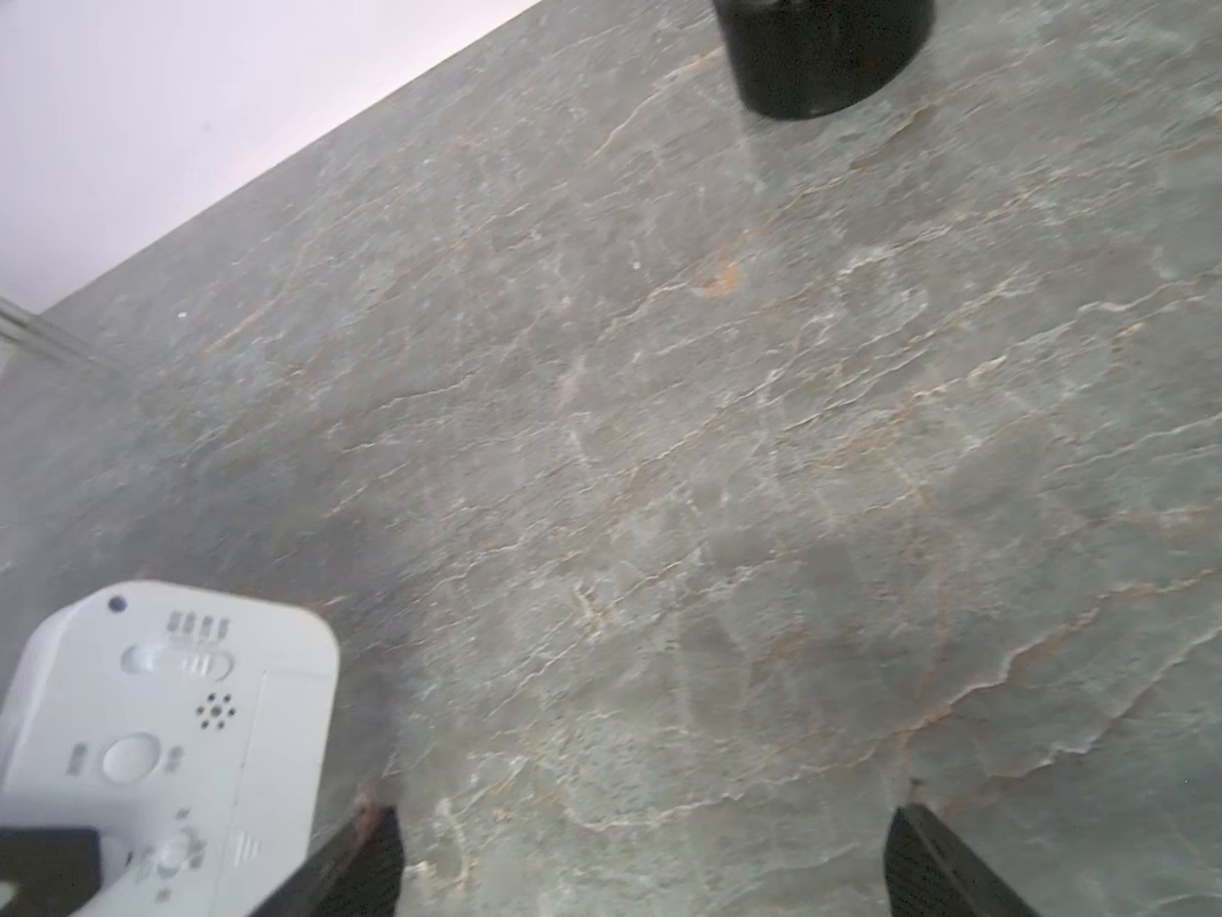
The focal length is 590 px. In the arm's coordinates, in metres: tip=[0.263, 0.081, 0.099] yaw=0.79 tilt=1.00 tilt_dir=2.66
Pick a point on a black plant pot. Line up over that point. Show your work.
Black plant pot: pixel (816, 52)
Spot straight below the gripper: (770, 838)
Offset right in the image ≈ 0.053 m
Offset up in the image ≈ 0.268 m
Image right, in the arm's axes = (cos(yaw), sin(yaw)) = (cos(0.79), sin(0.79)) = (0.704, 0.710)
Image up, in the arm's axes = (-sin(yaw), cos(yaw)) = (-0.710, 0.704)
Move = offset right × image right + offset up × image up = 0.053 × (0.704, 0.710) + 0.268 × (-0.710, 0.704) = (-0.153, 0.226) m
Goal = tip + move = (0.263, 0.081) + (-0.153, 0.226) = (0.110, 0.307) m
Distance to move = √((-0.153)² + 0.226²) = 0.273 m
Lined up already (within 0.02 m)? 0.273 ≥ 0.02, so no
